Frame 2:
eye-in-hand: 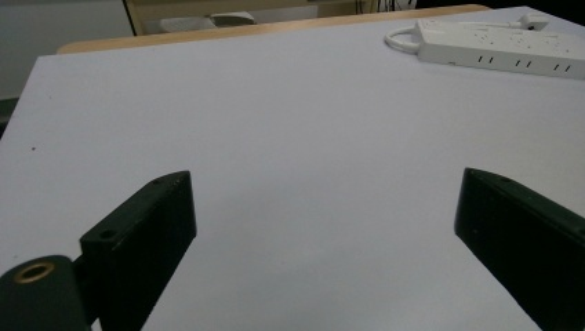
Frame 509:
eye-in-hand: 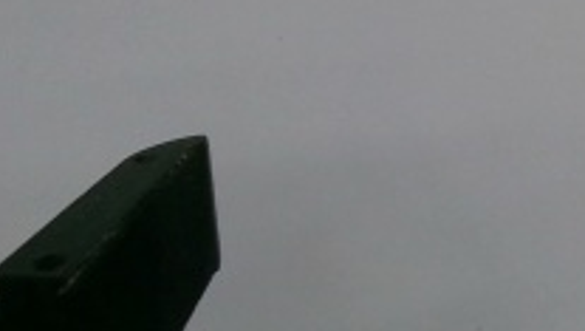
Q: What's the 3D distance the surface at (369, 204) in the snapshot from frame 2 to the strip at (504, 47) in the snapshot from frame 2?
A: The Euclidean distance from the surface at (369, 204) in the snapshot from frame 2 to the strip at (504, 47) in the snapshot from frame 2 measures 30.6 centimeters.
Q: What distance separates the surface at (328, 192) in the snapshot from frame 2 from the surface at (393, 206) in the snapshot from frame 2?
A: The surface at (328, 192) in the snapshot from frame 2 and the surface at (393, 206) in the snapshot from frame 2 sit about 4.6 centimeters from each other.
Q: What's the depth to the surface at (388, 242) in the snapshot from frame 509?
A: Seen from the camera, the surface at (388, 242) in the snapshot from frame 509 lies at a depth of 18.6 centimeters.
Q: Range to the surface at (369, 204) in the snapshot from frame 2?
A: The distance between the lens and the surface at (369, 204) in the snapshot from frame 2 is 20.8 centimeters.
